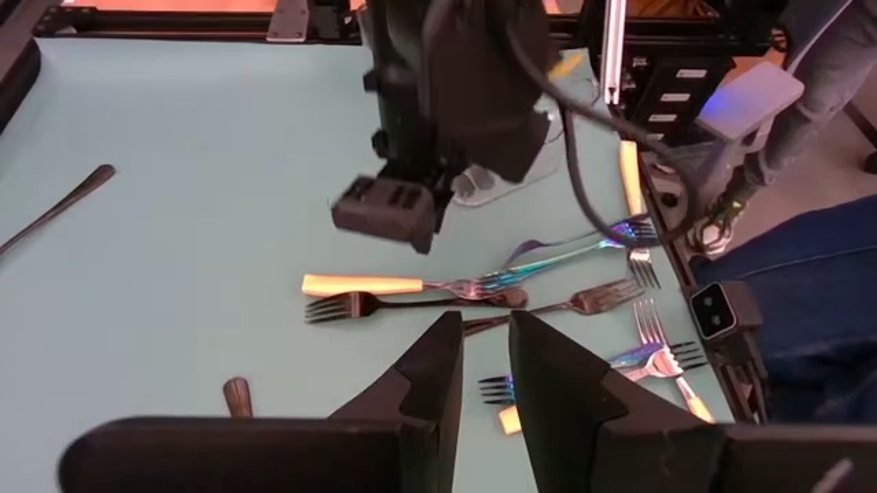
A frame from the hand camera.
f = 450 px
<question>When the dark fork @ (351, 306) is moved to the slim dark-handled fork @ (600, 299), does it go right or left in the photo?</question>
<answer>right</answer>
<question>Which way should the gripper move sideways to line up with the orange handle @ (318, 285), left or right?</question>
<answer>left</answer>
